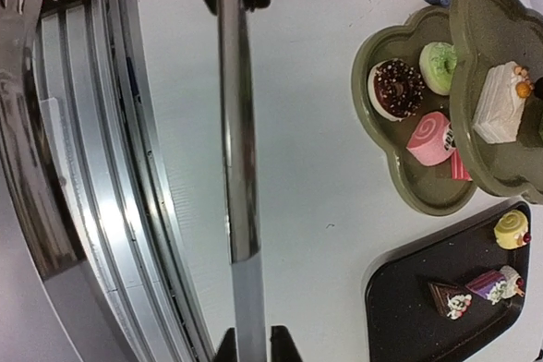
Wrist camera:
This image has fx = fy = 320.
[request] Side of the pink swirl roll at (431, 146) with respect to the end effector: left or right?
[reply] right
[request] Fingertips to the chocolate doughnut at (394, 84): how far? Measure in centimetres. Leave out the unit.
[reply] 30.3
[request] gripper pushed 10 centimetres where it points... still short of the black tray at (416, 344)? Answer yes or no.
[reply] Yes
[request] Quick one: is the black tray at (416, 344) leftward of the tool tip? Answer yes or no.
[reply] No
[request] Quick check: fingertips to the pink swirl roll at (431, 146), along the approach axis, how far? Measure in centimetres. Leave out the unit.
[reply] 24.0
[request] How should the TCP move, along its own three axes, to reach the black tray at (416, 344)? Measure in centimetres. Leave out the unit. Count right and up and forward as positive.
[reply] 23.3, -30.4, 17.6
